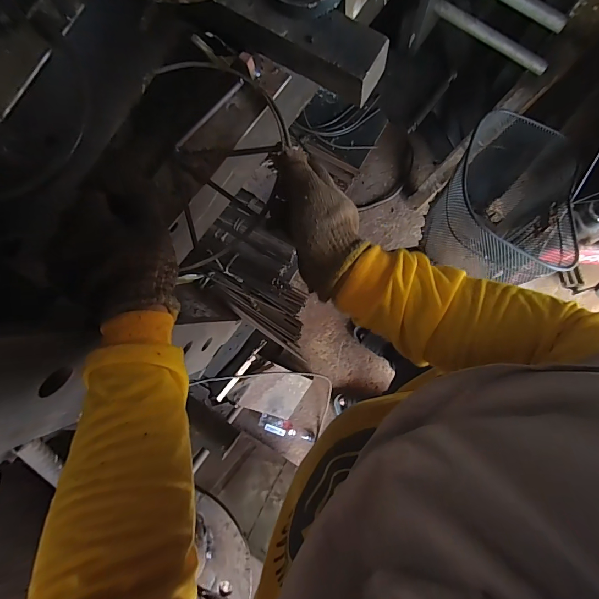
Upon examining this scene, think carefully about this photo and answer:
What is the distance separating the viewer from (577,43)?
2.377 ft

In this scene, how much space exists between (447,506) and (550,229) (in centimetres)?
65.8

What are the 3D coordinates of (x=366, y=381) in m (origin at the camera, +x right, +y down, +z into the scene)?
(0.238, 0.281, 1.299)

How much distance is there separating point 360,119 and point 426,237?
1.237ft

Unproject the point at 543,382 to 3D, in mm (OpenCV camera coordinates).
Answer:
(158, 53, 232)

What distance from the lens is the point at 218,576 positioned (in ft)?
1.61

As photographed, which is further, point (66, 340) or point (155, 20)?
point (155, 20)

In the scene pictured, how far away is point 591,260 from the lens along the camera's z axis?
0.77 meters

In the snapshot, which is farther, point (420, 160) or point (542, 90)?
point (420, 160)

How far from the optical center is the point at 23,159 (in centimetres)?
43.3

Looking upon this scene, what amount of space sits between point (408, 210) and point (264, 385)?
77.0cm

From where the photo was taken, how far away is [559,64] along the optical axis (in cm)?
76.5

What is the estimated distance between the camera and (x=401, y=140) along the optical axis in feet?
4.01

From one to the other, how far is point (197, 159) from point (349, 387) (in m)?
1.07

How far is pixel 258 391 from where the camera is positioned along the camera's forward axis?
1.12 metres

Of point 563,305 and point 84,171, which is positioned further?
point 84,171

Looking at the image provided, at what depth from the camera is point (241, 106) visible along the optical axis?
0.39m

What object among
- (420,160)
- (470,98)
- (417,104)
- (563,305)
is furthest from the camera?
(420,160)

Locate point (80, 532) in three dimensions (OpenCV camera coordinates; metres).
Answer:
(-0.139, 0.149, 0.259)

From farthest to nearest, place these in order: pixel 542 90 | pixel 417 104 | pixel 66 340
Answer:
pixel 417 104 → pixel 542 90 → pixel 66 340

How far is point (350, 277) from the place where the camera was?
12.51 inches

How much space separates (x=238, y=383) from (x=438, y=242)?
66.6 centimetres

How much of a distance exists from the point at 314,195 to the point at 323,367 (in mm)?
1053
